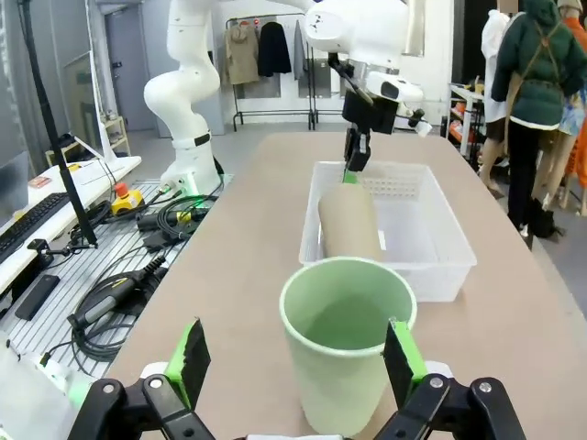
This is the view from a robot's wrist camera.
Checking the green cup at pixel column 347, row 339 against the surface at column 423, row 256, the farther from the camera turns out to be the surface at column 423, row 256.
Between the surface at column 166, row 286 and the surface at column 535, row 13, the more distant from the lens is the surface at column 535, row 13.
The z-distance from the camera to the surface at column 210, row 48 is 127.9 inches.
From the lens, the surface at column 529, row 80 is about 52.6 inches away.
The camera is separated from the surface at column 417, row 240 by 20.4 inches.
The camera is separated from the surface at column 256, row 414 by 11.6 inches.
